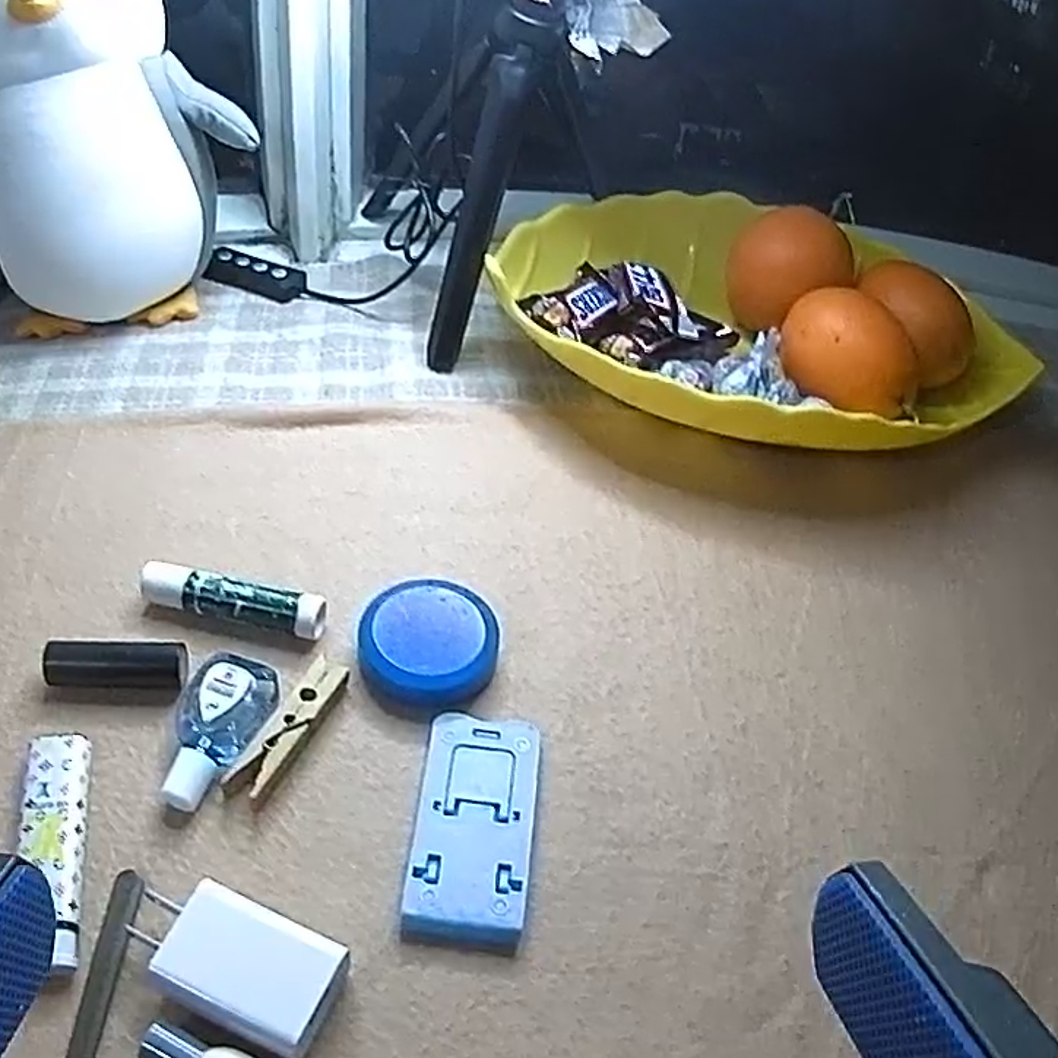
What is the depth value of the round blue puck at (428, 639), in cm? The depth of the round blue puck at (428, 639) is 31.4 centimetres.
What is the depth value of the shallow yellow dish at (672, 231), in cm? The depth of the shallow yellow dish at (672, 231) is 48.4 centimetres.
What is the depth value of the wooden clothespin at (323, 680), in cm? The depth of the wooden clothespin at (323, 680) is 30.4 centimetres.
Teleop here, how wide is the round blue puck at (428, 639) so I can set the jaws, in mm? Measured across, the round blue puck at (428, 639) comes to 49 millimetres.
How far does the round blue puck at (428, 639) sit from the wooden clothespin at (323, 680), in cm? The distance separating the wooden clothespin at (323, 680) and the round blue puck at (428, 639) is roughly 3.9 centimetres.
